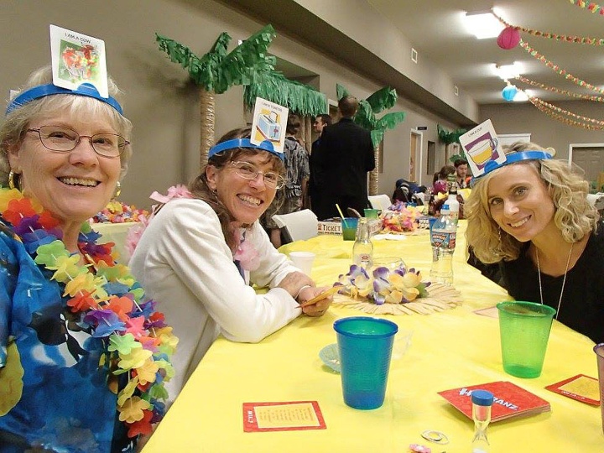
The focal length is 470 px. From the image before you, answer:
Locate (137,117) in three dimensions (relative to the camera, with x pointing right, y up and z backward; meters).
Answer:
(-1.20, 0.79, -3.42)

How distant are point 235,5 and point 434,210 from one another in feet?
8.47

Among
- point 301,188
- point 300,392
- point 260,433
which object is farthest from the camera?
point 301,188

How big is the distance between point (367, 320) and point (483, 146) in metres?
0.91

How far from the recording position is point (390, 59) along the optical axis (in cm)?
670

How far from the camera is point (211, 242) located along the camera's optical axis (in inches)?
47.4

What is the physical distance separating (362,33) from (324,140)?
1946mm

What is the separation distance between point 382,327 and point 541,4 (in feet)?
20.4

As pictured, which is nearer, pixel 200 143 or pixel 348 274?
pixel 348 274

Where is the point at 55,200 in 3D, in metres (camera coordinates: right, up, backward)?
(-0.53, 0.05, -1.00)

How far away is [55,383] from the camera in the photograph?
828 millimetres

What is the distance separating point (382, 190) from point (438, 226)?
690 cm

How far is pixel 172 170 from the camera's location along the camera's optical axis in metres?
3.79

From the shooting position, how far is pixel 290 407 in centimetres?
79

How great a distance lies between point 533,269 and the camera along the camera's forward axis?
160cm

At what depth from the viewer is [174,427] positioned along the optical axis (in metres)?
0.72

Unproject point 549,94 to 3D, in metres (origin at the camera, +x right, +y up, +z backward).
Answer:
(6.05, 3.23, -11.45)

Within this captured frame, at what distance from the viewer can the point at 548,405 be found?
78 centimetres

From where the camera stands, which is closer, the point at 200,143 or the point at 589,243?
the point at 589,243

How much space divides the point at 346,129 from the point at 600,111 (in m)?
10.9

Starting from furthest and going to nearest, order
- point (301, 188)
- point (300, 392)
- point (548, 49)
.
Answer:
1. point (548, 49)
2. point (301, 188)
3. point (300, 392)

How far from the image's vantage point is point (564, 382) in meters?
0.90

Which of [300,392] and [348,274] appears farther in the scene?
[348,274]
